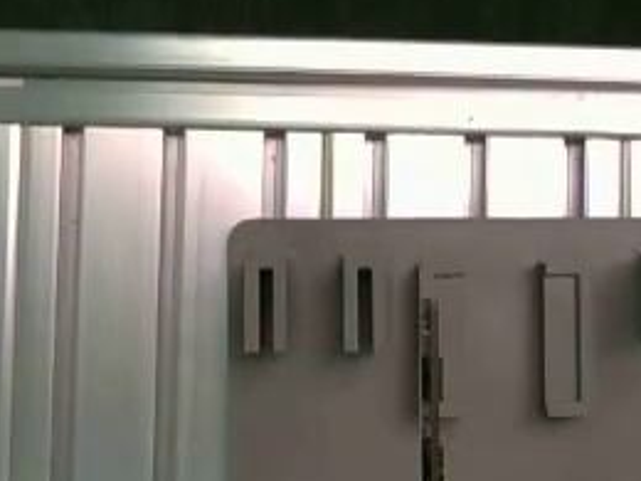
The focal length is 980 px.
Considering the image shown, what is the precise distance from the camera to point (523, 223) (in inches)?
14.70

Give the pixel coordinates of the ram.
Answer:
(430,442)

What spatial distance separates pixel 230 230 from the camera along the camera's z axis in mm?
378

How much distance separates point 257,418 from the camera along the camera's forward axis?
1.228 ft

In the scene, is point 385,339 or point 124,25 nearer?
point 385,339

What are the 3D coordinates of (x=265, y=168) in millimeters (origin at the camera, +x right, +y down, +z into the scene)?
(-21, -28, 384)

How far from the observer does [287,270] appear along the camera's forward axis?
364 mm

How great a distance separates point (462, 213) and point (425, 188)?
0.017 m

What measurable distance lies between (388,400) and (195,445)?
0.076m

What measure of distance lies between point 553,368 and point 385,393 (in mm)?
64

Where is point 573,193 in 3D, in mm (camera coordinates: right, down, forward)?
(100, -19, 381)

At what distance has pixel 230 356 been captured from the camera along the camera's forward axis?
1.234ft

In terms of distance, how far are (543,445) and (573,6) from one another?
35.62 inches

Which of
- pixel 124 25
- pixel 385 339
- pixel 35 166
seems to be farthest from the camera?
pixel 124 25

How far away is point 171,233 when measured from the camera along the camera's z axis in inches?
15.11

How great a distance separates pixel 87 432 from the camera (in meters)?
0.381

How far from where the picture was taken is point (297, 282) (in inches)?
14.75

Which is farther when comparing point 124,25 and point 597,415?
point 124,25
